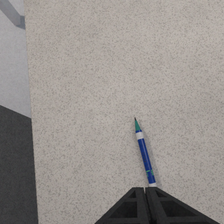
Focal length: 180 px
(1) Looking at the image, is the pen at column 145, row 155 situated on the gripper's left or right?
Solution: right
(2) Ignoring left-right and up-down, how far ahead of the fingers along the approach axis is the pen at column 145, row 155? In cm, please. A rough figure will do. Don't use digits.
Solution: twelve centimetres
